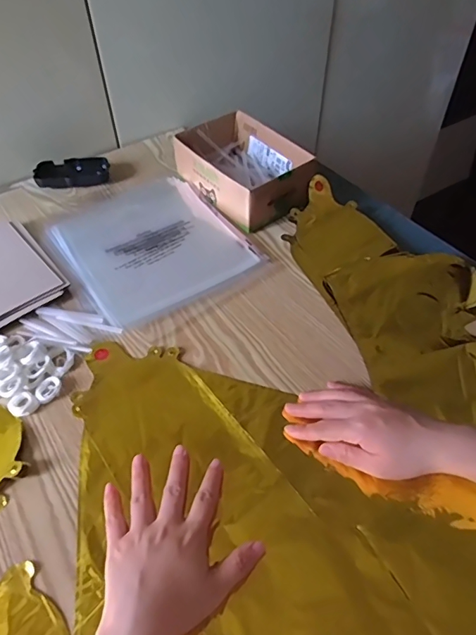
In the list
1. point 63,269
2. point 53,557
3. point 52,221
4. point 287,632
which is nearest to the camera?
point 287,632

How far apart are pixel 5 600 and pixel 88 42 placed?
2.301 feet

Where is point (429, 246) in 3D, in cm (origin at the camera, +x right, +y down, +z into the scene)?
(28.5, -10.5, 69.5)

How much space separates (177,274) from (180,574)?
0.360 meters

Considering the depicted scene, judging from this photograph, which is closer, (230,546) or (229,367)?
(230,546)

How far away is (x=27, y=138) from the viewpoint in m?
0.734

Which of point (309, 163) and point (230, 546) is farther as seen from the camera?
point (309, 163)

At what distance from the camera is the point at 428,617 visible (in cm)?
35.7

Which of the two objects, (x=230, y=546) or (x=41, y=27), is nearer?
(x=230, y=546)

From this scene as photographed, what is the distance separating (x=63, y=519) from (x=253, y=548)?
16.7cm

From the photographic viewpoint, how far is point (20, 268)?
1.954 feet

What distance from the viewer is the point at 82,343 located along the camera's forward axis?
1.717 feet

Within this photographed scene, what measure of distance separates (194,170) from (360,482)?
47.5 centimetres

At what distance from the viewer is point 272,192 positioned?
2.094 feet

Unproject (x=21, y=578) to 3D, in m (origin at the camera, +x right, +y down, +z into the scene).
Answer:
(-0.174, 0.209, 0.376)

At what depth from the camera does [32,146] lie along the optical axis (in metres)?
0.746

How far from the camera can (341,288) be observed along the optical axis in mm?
573

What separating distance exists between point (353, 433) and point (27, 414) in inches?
12.54

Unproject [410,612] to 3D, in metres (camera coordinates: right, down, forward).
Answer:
(0.132, 0.226, 0.359)

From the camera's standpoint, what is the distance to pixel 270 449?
447 mm

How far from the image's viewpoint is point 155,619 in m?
0.310

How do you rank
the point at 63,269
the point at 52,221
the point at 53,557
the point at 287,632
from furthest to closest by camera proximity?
the point at 52,221 → the point at 63,269 → the point at 53,557 → the point at 287,632

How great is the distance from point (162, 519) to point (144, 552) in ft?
0.099
